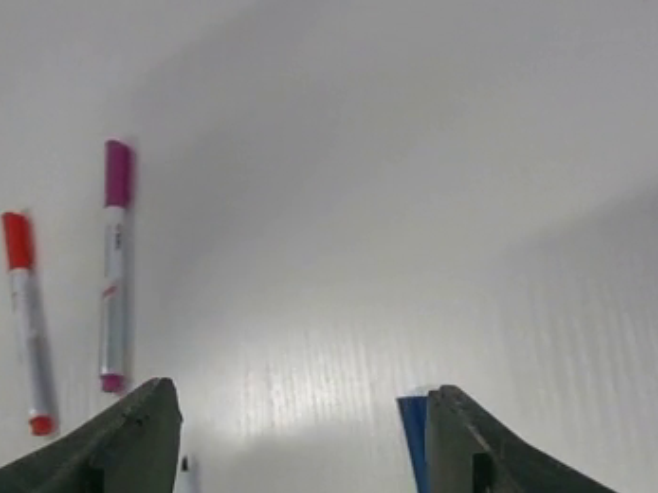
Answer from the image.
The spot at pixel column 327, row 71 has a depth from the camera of 37 centimetres.
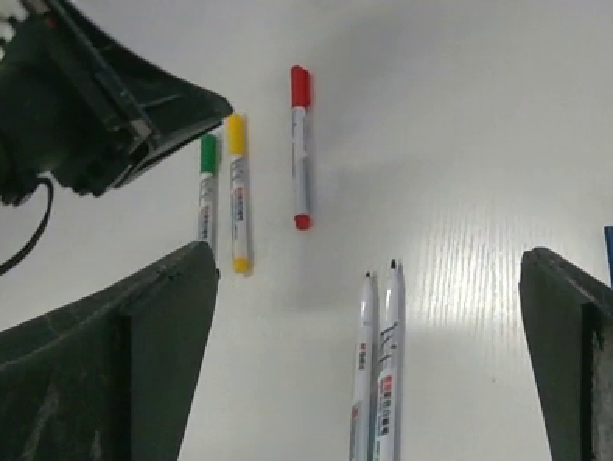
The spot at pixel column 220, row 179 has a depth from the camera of 50 centimetres.
